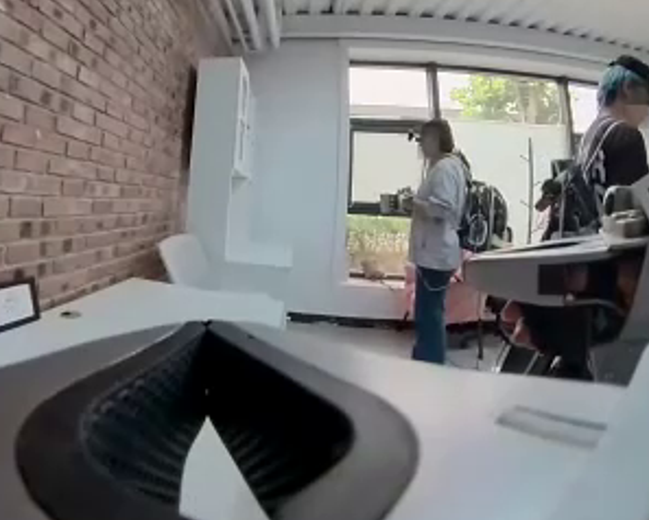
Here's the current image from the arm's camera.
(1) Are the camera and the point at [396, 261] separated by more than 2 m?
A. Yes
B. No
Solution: A
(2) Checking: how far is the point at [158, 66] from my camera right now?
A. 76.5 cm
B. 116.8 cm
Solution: B
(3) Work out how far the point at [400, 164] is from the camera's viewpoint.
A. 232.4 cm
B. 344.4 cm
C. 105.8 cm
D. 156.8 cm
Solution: B
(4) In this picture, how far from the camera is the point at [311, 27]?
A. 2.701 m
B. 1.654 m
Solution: A
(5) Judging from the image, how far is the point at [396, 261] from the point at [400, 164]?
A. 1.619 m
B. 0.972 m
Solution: B
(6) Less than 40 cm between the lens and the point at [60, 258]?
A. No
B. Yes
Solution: A
